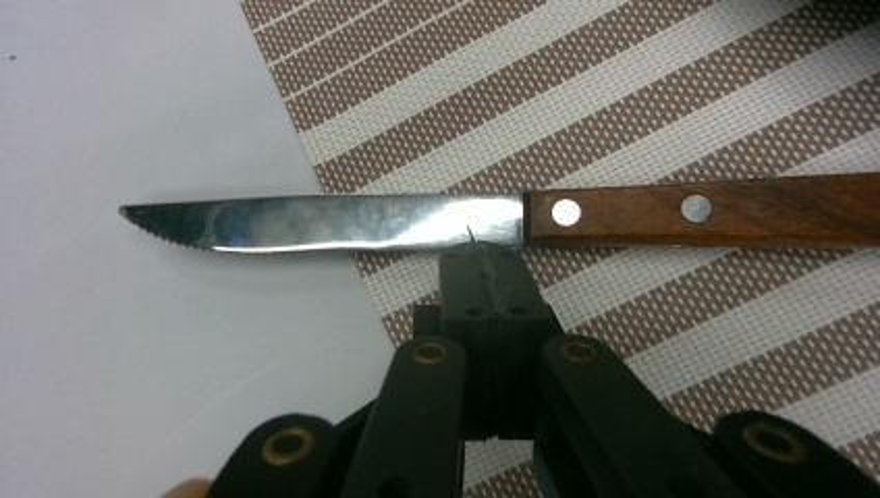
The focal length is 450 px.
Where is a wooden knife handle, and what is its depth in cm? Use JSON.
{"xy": [804, 212], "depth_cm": 8.4}
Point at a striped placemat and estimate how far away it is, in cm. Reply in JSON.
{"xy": [453, 96], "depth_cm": 12.3}
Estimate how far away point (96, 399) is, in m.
0.13
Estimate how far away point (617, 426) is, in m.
0.05
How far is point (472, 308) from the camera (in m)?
0.07
